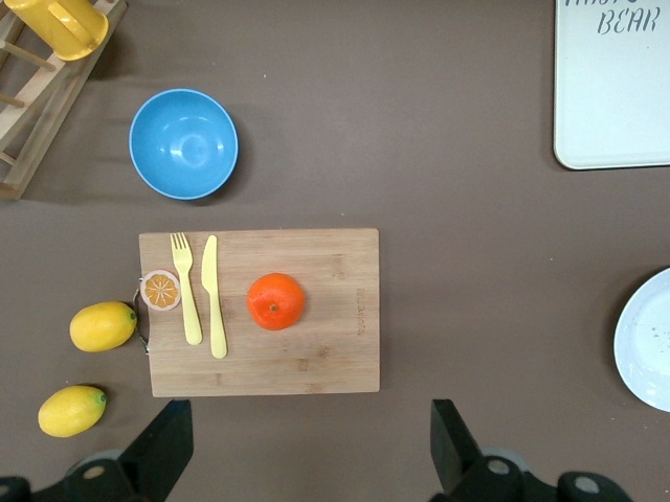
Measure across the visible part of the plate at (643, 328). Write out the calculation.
Real span ≈ 16.5 cm
Edge pixels: (642, 286), (642, 400)
Span in the image = 400 − 286 = 114 px
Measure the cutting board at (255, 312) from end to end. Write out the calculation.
Real span ≈ 32.3 cm
Edge pixels: (149, 315), (378, 309)
Span in the image = √((378 − 149)² + (315 − 309)²) = 229 px
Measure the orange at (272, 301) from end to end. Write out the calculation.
Real span ≈ 7.3 cm
Edge pixels: (247, 301), (304, 301)
Span in the image = 304 − 247 = 57 px
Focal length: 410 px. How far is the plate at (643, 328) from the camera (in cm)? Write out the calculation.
Depth = focal length × real span / span in the image = 410 × 16.5 / 114 = 59.3 cm
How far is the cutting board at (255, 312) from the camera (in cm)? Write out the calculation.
Depth = focal length × real span / span in the image = 410 × 32.3 / 229 = 57.8 cm
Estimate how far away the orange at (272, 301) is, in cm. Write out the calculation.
Depth = focal length × real span / span in the image = 410 × 7.3 / 57 = 52.5 cm
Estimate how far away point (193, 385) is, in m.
0.581
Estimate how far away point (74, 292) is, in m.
0.574
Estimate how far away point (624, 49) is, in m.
0.545
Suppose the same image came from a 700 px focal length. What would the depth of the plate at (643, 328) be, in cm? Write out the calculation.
Depth = focal length × real span / span in the image = 700 × 16.5 / 114 = 101.3 cm
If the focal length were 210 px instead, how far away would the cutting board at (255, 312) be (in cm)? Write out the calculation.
Depth = focal length × real span / span in the image = 210 × 32.3 / 229 = 29.6 cm
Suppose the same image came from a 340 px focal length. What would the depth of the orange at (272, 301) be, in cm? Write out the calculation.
Depth = focal length × real span / span in the image = 340 × 7.3 / 57 = 43.5 cm
